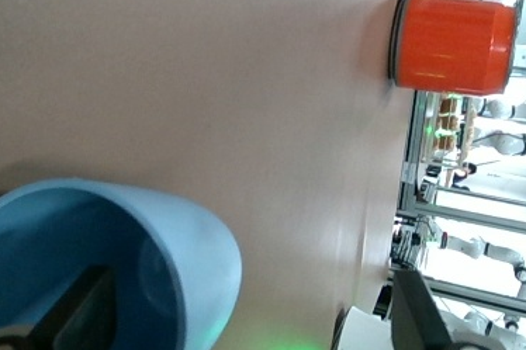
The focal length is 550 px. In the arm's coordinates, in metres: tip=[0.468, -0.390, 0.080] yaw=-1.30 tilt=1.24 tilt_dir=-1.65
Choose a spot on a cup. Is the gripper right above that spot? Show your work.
Cup: at (173, 248)
Where the gripper would land: (208, 294)
Offset right in the image ≈ -0.009 m
Offset up in the image ≈ 0.023 m
Image right, in the arm's axes = (cos(yaw), sin(yaw)) = (cos(-1.30), sin(-1.30)) = (0.267, -0.964)
Image up, in the arm's axes = (-sin(yaw), cos(yaw)) = (0.964, 0.267)
Move = offset right × image right + offset up × image up = -0.009 × (0.267, -0.964) + 0.023 × (0.964, 0.267) = (0.020, 0.015) m
Target = tip + move = (0.468, -0.390) + (0.020, 0.015) = (0.488, -0.375) m
Distance to move = √(0.020² + 0.015²) = 0.025 m
Lined up (within 0.02 m)? 0.025 ≥ 0.02, so no
